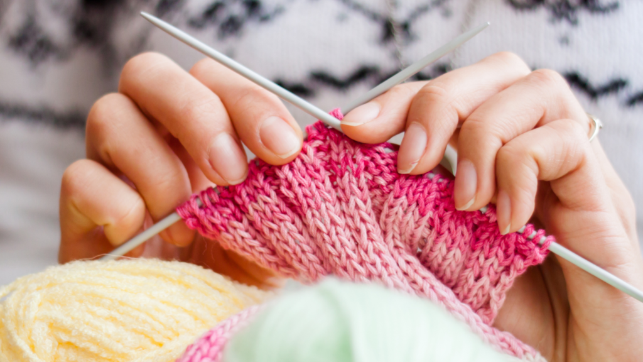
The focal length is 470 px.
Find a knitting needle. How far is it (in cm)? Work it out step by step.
Pixel: (284, 95)
Edges: (104, 256), (486, 24)
Span in the image = √((486 - 104)² + (256 - 24)²) = 447 px
True span ≈ 15.5 cm
Depth = focal length · true span / span in the image = 470 · 15.5 / 447 = 16.3 cm
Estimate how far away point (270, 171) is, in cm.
17.2
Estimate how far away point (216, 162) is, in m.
0.168
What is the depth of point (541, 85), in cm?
17.3
